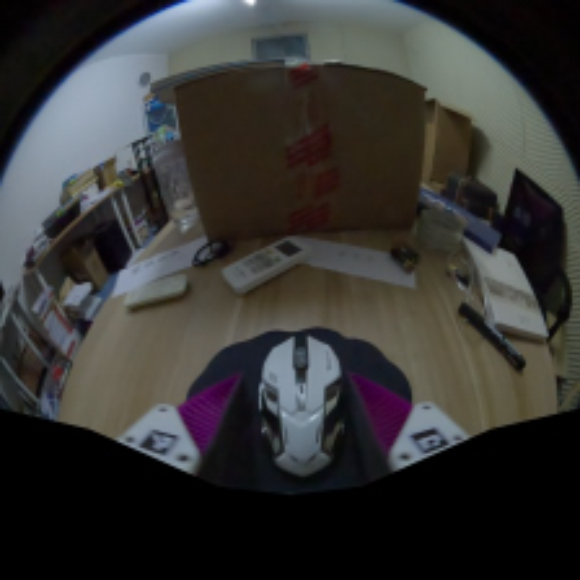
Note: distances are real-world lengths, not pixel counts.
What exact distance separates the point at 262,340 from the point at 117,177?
2569mm

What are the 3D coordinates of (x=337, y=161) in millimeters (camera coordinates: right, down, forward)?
(75, -202, 313)

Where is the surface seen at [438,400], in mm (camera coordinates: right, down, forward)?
(149, 111, 169)

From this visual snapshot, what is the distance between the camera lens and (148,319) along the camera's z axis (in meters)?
0.282

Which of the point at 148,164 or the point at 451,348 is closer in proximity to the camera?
the point at 451,348

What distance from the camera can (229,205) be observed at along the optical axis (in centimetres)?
35.9

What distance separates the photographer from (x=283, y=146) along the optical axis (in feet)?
0.960

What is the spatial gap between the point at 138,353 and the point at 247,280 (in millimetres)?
181

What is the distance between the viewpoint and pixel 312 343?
0.205 metres

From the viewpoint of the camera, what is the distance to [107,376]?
0.207 meters

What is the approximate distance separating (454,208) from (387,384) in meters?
0.524

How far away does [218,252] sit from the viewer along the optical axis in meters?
0.368

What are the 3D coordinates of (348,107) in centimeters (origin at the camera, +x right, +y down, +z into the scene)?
(8.7, -27.2, 24.6)

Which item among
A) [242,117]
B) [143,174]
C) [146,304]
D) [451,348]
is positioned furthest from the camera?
[143,174]

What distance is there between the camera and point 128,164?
1.945m

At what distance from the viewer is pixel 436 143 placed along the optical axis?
1.276m

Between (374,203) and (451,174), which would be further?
(451,174)

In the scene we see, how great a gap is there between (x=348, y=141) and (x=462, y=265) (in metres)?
0.288

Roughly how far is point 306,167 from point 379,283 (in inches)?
8.24

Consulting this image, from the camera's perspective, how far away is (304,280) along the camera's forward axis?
0.315m

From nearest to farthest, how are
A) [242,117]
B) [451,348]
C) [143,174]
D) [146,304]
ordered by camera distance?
[451,348] → [242,117] → [146,304] → [143,174]

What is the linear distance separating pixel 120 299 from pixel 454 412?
511 mm

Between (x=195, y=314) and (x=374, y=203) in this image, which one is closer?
(x=195, y=314)
